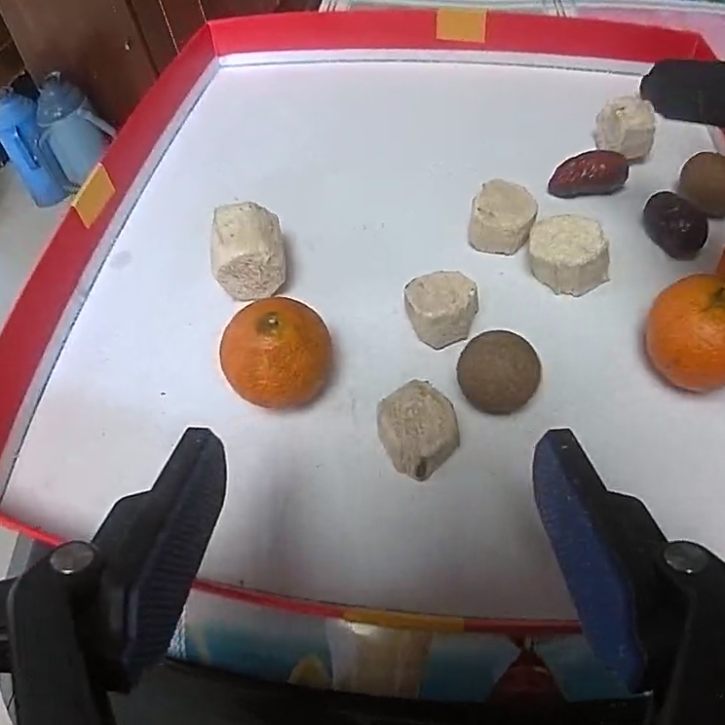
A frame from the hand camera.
Scanning the photo from top to bottom, which of the brown round fruit at pixel (496, 367) or the rough tan chunk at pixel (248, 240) would you reach first?
The rough tan chunk
Suppose the right side of the image were blacked out. Would the rough tan chunk be hidden?
No
If a tool must reach the rough tan chunk from the side not facing the brown round fruit at pixel (496, 367), is that right or left, from the camera's view?
Left
If a level laser beam moves upward across the image from its bottom, which of the brown round fruit at pixel (496, 367) or the rough tan chunk does it cross first?
The brown round fruit
